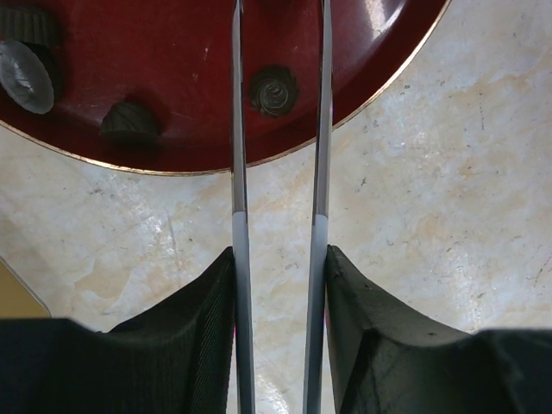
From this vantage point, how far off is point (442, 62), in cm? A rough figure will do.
22cm
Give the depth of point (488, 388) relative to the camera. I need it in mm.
36mm
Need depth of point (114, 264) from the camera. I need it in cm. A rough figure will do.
26cm
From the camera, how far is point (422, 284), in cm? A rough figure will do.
28cm
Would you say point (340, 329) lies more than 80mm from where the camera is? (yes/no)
yes
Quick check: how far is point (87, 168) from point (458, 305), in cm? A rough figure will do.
29cm
